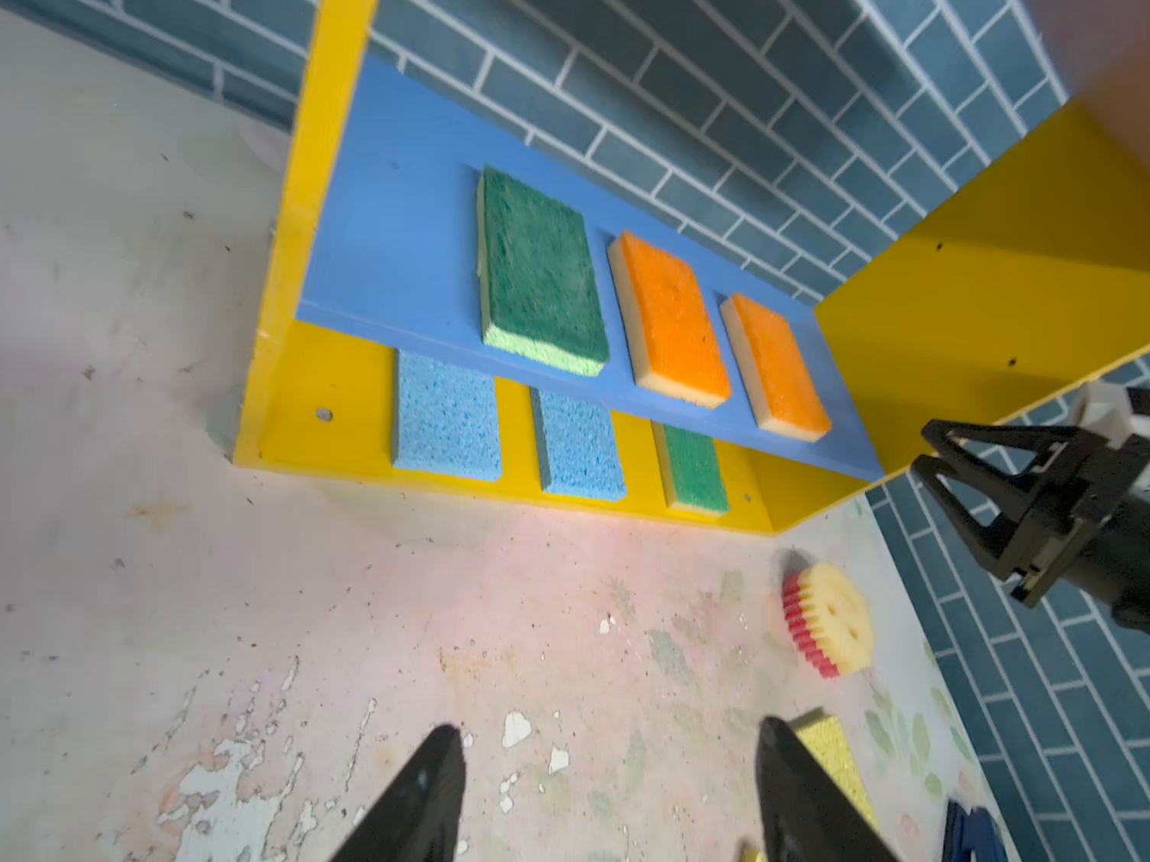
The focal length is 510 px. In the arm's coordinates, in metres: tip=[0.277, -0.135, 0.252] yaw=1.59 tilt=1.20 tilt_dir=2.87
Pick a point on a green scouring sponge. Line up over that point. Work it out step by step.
Green scouring sponge: pixel (535, 269)
Going straight down, the gripper lands at: (303, 818)
Offset right in the picture ≈ 0.014 m
Offset up in the picture ≈ 0.229 m
Picture right, in the arm's axes = (cos(yaw), sin(yaw)) = (cos(1.59), sin(1.59)) = (-0.019, 1.000)
Picture up, in the arm's axes = (-sin(yaw), cos(yaw)) = (-1.000, -0.019)
Move = offset right · picture right + offset up · picture up = 0.014 · (-0.019, 1.000) + 0.229 · (-1.000, -0.019) = (-0.229, 0.010) m
New position = tip + move = (0.277, -0.135) + (-0.229, 0.010) = (0.048, -0.125) m
Length of the move = √((-0.229)² + 0.010²) = 0.229 m
Already lined up (within 0.02 m)? 0.229 ≥ 0.02, so no
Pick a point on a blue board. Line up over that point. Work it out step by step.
Blue board: pixel (391, 288)
Going straight down, the gripper lands at: (303, 818)
Offset right in the picture ≈ -0.048 m, after correcting for the viewing angle (in raw pixels, the point is right of the landing spot)
Offset up in the picture ≈ 0.189 m
Picture right, in the arm's axes = (cos(yaw), sin(yaw)) = (cos(1.59), sin(1.59)) = (-0.019, 1.000)
Picture up, in the arm's axes = (-sin(yaw), cos(yaw)) = (-1.000, -0.019)
Move = offset right · picture right + offset up · picture up = -0.048 · (-0.019, 1.000) + 0.189 · (-1.000, -0.019) = (-0.188, -0.052) m
New position = tip + move = (0.277, -0.135) + (-0.188, -0.052) = (0.089, -0.187) m
Length of the move = √((-0.188)² + (-0.052)²) = 0.195 m
Already lined up (within 0.02 m)? 0.195 ≥ 0.02, so no
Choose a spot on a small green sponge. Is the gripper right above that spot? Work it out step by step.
Small green sponge: pixel (683, 450)
Going straight down, the gripper lands at: (303, 818)
Offset right in the picture ≈ 0.254 m
Offset up in the picture ≈ 0.286 m
Picture right, in the arm's axes = (cos(yaw), sin(yaw)) = (cos(1.59), sin(1.59)) = (-0.019, 1.000)
Picture up, in the arm's axes = (-sin(yaw), cos(yaw)) = (-1.000, -0.019)
Move = offset right · picture right + offset up · picture up = 0.254 · (-0.019, 1.000) + 0.286 · (-1.000, -0.019) = (-0.291, 0.249) m
New position = tip + move = (0.277, -0.135) + (-0.291, 0.249) = (-0.014, 0.114) m
Length of the move = √((-0.291)² + 0.249²) = 0.383 m
Lined up (within 0.02 m)? 0.383 ≥ 0.02, so no
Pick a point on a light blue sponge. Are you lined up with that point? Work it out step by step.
Light blue sponge: pixel (448, 434)
Going straight down, the gripper lands at: (303, 818)
Offset right in the picture ≈ 0.024 m
Offset up in the picture ≈ 0.211 m
Picture right, in the arm's axes = (cos(yaw), sin(yaw)) = (cos(1.59), sin(1.59)) = (-0.019, 1.000)
Picture up, in the arm's axes = (-sin(yaw), cos(yaw)) = (-1.000, -0.019)
Move = offset right · picture right + offset up · picture up = 0.024 · (-0.019, 1.000) + 0.211 · (-1.000, -0.019) = (-0.211, 0.020) m
New position = tip + move = (0.277, -0.135) + (-0.211, 0.020) = (0.066, -0.115) m
Length of the move = √((-0.211)² + 0.020²) = 0.212 m
Lined up (within 0.02 m)? 0.212 ≥ 0.02, so no
